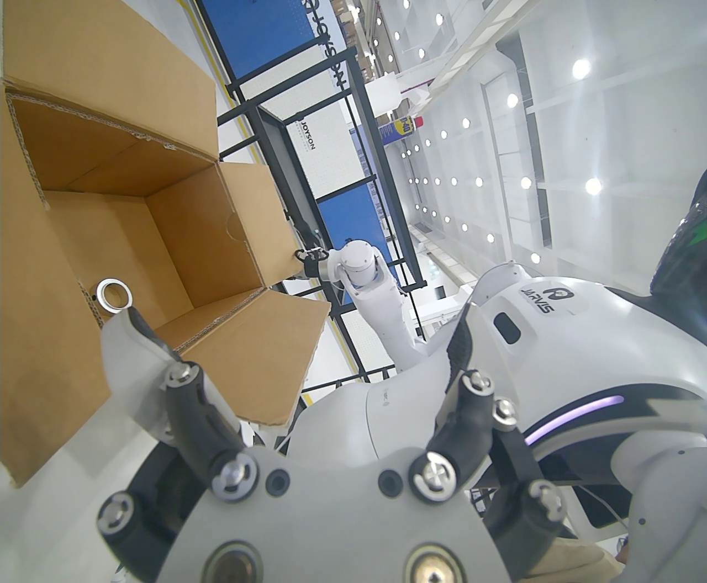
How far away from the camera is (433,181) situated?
6.28 meters

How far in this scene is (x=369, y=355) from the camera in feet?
12.50

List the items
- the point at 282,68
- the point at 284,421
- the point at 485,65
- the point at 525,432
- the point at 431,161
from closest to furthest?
the point at 284,421 < the point at 525,432 < the point at 282,68 < the point at 485,65 < the point at 431,161

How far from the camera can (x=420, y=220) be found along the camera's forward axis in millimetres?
6699

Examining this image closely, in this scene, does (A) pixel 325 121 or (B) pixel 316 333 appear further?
(A) pixel 325 121

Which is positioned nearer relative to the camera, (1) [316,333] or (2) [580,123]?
(1) [316,333]

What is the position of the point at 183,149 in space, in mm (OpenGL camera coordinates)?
(-213, 202, -352)

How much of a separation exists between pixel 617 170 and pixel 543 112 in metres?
1.40

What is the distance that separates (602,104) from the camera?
10.113 ft

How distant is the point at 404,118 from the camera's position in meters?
0.89

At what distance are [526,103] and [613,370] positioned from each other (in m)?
5.64

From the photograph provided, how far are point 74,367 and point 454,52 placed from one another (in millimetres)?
5966

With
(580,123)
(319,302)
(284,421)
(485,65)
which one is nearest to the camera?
(284,421)

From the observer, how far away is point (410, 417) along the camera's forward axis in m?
0.41

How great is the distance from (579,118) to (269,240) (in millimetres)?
5175

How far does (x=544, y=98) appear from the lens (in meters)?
3.71

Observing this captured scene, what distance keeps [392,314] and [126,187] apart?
1.822ft

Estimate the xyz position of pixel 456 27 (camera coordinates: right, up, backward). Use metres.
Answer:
(1.873, 4.238, -3.839)

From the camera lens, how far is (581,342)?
0.28 m

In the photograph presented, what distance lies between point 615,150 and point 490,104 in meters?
2.15

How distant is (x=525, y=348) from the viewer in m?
0.32

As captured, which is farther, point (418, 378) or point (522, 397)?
point (418, 378)

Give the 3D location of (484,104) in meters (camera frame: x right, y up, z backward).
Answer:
(2.637, 3.454, -4.530)
